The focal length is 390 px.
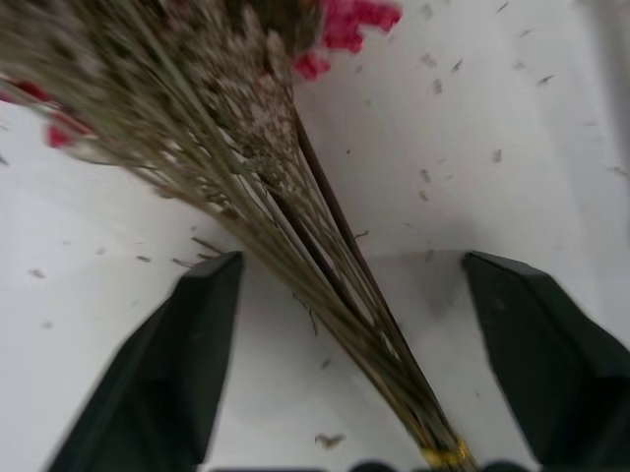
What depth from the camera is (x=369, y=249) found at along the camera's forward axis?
10.2cm

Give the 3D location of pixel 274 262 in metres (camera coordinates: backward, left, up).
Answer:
(-0.096, 0.010, -0.006)

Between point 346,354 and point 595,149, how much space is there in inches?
3.38

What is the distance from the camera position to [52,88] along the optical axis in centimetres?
7.8

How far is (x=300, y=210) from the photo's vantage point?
0.318 ft

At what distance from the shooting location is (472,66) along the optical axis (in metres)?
0.101

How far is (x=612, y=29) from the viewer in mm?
100

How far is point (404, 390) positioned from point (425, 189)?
0.174ft

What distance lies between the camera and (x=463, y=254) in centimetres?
10.5

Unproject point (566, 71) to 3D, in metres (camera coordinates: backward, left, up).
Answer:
(-0.101, -0.066, 0.044)

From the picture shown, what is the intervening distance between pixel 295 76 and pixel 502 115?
5.6 cm

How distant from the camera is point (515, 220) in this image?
10.4 centimetres

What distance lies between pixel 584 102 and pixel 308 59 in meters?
0.074

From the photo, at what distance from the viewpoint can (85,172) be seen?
0.097 metres

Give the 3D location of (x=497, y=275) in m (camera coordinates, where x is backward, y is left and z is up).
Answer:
(-0.088, -0.042, -0.009)

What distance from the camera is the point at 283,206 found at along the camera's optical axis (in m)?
0.096

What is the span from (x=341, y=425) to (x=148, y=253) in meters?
0.068

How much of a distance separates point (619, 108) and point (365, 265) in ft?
0.260
